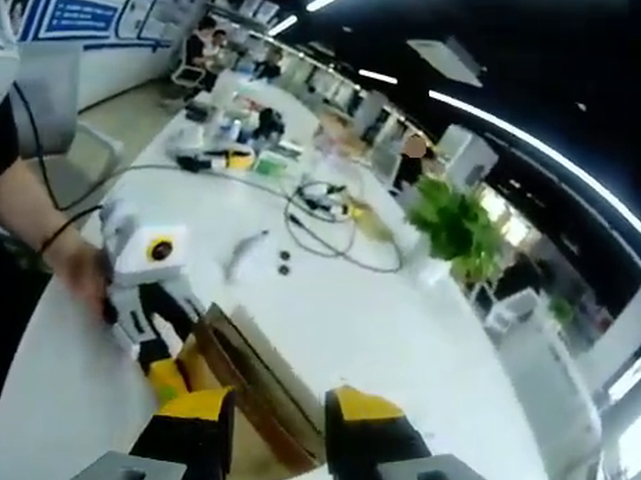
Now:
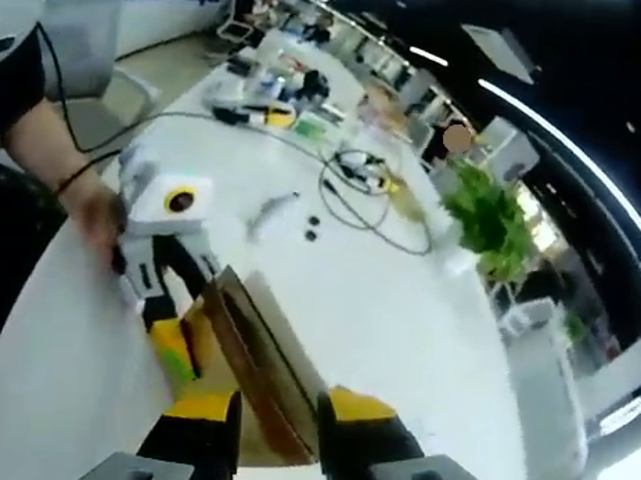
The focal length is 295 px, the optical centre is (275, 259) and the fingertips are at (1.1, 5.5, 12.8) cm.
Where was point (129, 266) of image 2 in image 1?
[120, 314]
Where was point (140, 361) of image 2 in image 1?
[140, 404]
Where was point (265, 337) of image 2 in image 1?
[255, 362]
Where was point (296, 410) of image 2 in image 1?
[296, 423]
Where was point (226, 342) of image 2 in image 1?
[219, 371]
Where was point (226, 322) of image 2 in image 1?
[218, 353]
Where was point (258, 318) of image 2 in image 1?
[247, 346]
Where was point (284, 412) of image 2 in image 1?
[284, 427]
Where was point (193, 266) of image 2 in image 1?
[178, 309]
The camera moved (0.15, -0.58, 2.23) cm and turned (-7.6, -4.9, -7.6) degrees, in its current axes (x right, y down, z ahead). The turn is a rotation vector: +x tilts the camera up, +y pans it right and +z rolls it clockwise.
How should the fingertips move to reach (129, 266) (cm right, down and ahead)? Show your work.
Same point in image 1: (120, 314)
Lens distortion: too large to triangulate
Estimated depth ≈ 22.3 cm
Right of the camera ≈ -12.1 cm
Down from the camera ≈ 0.6 cm
From the fingertips = (right, down, depth) − fingertips = (-12.1, 0.6, 22.3) − (1.1, 5.5, 12.8) = (-13.2, -4.9, 9.5) cm
If I closed now, would that point be between the fingertips? no
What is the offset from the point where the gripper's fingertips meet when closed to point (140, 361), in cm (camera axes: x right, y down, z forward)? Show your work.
Same point in image 1: (140, 404)
Lens distortion: too large to triangulate
Estimated depth ≈ 25.4 cm
Right of the camera ≈ -13.2 cm
Down from the camera ≈ 10.0 cm
From the fingertips = (right, down, depth) − fingertips = (-13.2, 10.0, 25.4) − (1.1, 5.5, 12.8) = (-14.3, 4.5, 12.6) cm
If I closed now, would that point be between the fingertips? no
